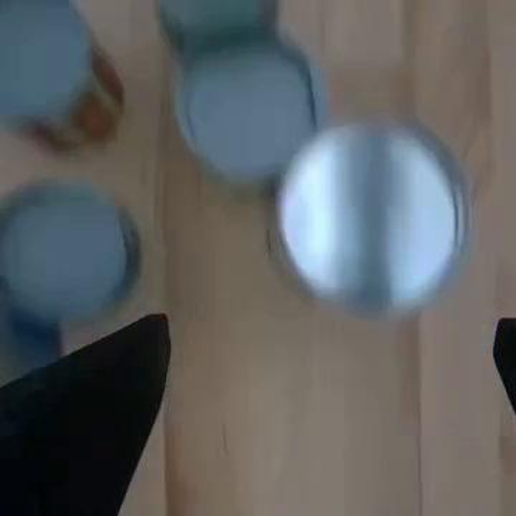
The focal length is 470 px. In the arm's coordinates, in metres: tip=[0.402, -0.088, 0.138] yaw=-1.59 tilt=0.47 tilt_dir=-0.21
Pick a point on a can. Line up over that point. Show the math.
Can: pixel (373, 207)
Where the gripper would land: (295, 329)
Gap right in the picture ~ 0.019 m
Gap up in the picture ~ 0.044 m
Picture right, in the arm's axes = (cos(yaw), sin(yaw)) = (cos(-1.59), sin(-1.59)) = (-0.019, -1.000)
Picture up, in the arm's axes = (-sin(yaw), cos(yaw)) = (1.000, -0.019)
Move = gap right * picture right + gap up * picture up = 0.019 * (-0.019, -1.000) + 0.044 * (1.000, -0.019) = (0.044, -0.020) m
New position = tip + move = (0.402, -0.088) + (0.044, -0.020) = (0.446, -0.108) m
Length of the move = sqrt(0.044**2 + (-0.020)**2) = 0.048 m
Lined up before moving (within 0.02 m)? 0.048 >= 0.02, so no
